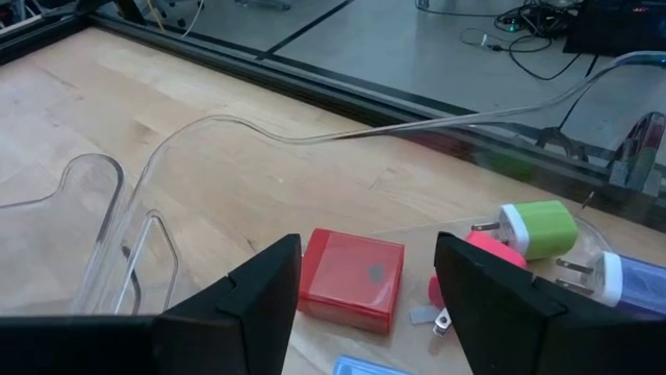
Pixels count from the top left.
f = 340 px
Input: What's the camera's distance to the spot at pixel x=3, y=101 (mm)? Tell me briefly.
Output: Seen from the camera, the spot at pixel x=3, y=101 lies at a depth of 432 millimeters.
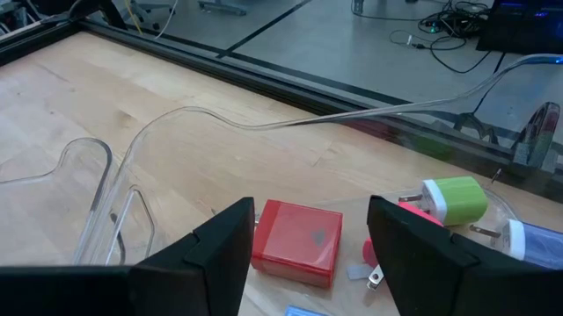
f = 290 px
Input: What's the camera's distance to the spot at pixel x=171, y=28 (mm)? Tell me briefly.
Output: Seen from the camera, the spot at pixel x=171, y=28 lies at a depth of 2768 millimeters.
